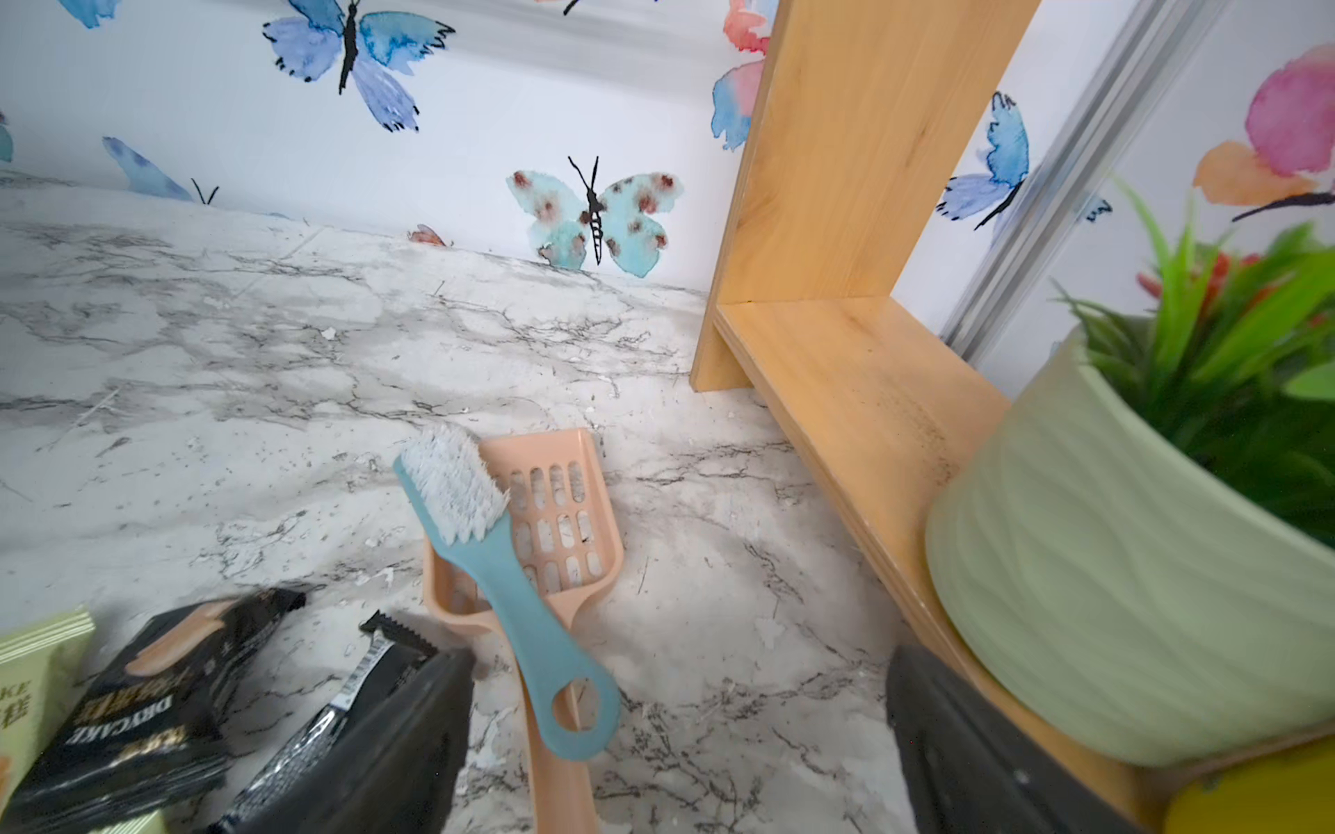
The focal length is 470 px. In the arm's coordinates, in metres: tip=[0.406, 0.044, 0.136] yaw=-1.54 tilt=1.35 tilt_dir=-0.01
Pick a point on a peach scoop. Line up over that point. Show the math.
Peach scoop: at (564, 519)
Going straight down, the gripper lands at: (614, 833)
Error right in the image ≈ -0.039 m
Error up in the image ≈ 0.124 m
Image right, in the arm's axes = (cos(yaw), sin(yaw)) = (cos(-1.54), sin(-1.54)) = (0.031, -1.000)
Image up, in the arm's axes = (-sin(yaw), cos(yaw)) = (1.000, 0.031)
Move = error right * image right + error up * image up = -0.039 * (0.031, -1.000) + 0.124 * (1.000, 0.031) = (0.123, 0.043) m
New position = tip + move = (0.406, 0.044) + (0.123, 0.043) = (0.529, 0.087) m
Length of the move = sqrt(0.123^2 + 0.043^2) = 0.130 m
Lined up before moving (within 0.02 m)? 0.130 >= 0.02, so no
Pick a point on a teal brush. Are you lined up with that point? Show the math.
Teal brush: at (498, 578)
Going straight down, the gripper lands at: (614, 833)
Error right in the image ≈ -0.060 m
Error up in the image ≈ 0.072 m
Image right, in the arm's axes = (cos(yaw), sin(yaw)) = (cos(-1.54), sin(-1.54)) = (0.031, -1.000)
Image up, in the arm's axes = (-sin(yaw), cos(yaw)) = (1.000, 0.031)
Move = error right * image right + error up * image up = -0.060 * (0.031, -1.000) + 0.072 * (1.000, 0.031) = (0.070, 0.062) m
New position = tip + move = (0.406, 0.044) + (0.070, 0.062) = (0.476, 0.106) m
Length of the move = sqrt(0.070^2 + 0.062^2) = 0.094 m
Lined up (within 0.02 m)? 0.094 >= 0.02, so no
